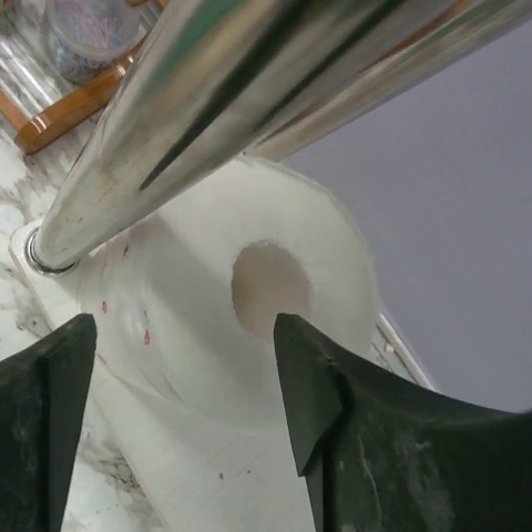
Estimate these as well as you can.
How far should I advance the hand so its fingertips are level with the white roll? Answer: 1.3 centimeters
